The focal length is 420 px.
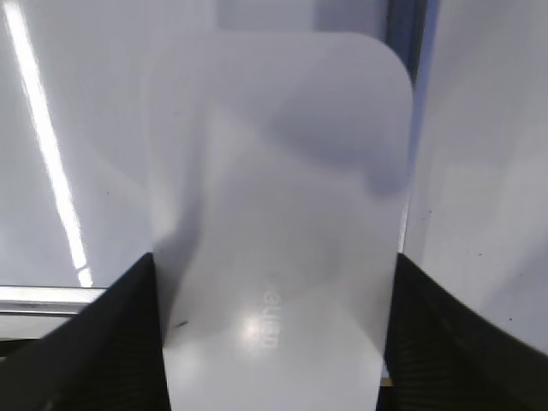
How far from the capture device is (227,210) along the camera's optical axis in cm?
10.0

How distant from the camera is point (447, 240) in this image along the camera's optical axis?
8.47 inches

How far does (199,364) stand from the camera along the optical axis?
0.375 ft

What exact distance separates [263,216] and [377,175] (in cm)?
2.8

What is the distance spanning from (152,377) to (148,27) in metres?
0.130

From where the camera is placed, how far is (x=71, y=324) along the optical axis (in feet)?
0.269

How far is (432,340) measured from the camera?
0.271 feet

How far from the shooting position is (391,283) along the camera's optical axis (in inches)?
4.10

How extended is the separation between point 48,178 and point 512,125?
21.5 cm

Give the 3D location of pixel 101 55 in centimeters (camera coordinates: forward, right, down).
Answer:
(17.5, -7.2, -5.6)

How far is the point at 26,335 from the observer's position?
0.263 m

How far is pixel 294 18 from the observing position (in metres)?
0.164

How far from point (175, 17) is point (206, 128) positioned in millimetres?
93

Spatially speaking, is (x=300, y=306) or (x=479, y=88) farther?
(x=479, y=88)

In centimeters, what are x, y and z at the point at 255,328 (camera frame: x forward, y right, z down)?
(11.0, -0.5, 3.6)

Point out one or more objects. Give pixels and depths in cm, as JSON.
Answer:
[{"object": "white eraser", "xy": [274, 214], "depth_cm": 10.0}]

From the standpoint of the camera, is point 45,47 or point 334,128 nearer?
point 334,128
